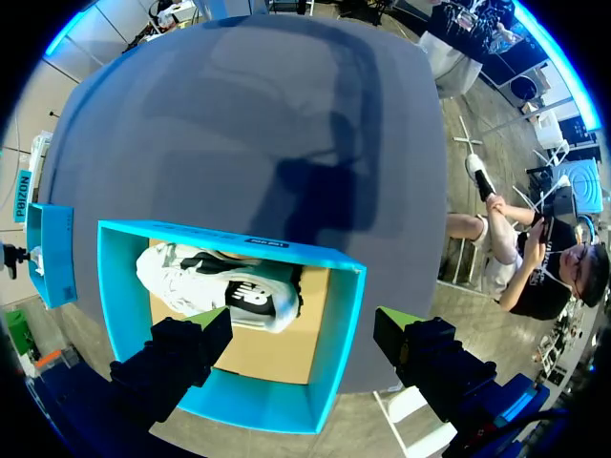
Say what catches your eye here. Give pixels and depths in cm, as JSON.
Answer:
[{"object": "shoe", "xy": [214, 286], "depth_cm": 23.0}, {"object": "box", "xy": [334, 324], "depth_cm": 25.9}]

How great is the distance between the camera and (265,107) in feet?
1.067

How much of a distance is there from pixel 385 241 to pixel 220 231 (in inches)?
11.38

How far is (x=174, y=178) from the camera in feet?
1.049

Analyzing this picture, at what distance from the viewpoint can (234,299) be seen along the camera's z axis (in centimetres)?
28.3

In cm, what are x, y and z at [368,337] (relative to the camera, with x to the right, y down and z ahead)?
(12.9, 20.7, 35.0)

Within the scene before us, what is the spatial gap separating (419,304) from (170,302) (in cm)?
45.8

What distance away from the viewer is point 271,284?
0.241 meters

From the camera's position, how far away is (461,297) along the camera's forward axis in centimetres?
122.1

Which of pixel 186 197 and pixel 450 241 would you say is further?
pixel 450 241

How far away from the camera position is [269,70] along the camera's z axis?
32.2 centimetres

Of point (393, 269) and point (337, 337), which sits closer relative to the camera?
point (337, 337)

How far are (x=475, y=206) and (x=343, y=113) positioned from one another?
1.584 metres

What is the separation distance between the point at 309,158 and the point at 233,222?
0.171 meters

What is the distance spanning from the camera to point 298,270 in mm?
333

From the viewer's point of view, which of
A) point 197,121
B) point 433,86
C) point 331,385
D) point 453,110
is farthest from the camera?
point 453,110

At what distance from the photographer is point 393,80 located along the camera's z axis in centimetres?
33.7

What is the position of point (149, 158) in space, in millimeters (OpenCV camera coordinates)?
(-329, -159, 314)
